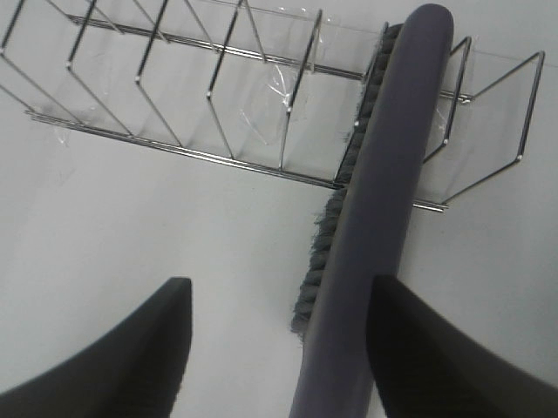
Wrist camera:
**Work out where to send the fingers, relative to themselves, to reach the rack @ (66, 121). [centimeters] Tell me briefly.**
It's 15.0 centimeters to the left, 0.8 centimeters up and 21.8 centimeters forward.

